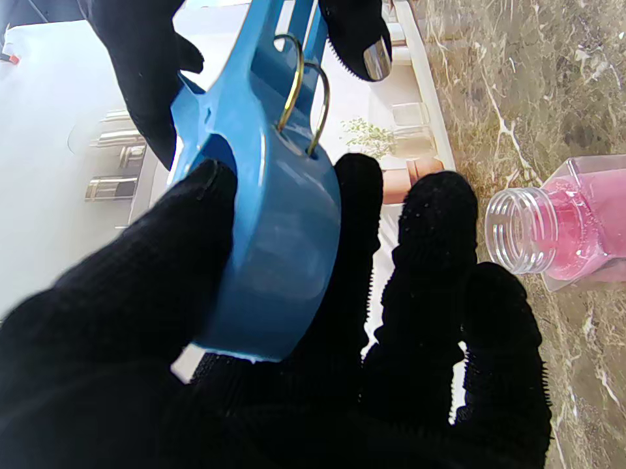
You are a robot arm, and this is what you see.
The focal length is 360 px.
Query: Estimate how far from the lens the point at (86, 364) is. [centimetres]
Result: 5.1 cm
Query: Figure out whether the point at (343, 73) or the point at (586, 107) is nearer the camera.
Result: the point at (586, 107)
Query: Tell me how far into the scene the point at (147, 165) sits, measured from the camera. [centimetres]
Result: 82.0 cm
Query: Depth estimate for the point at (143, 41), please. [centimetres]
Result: 13.1 cm
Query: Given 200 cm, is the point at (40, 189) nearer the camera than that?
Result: yes
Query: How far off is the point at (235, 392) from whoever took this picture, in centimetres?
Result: 9.6 cm
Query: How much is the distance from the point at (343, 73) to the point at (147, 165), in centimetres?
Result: 53.1 cm
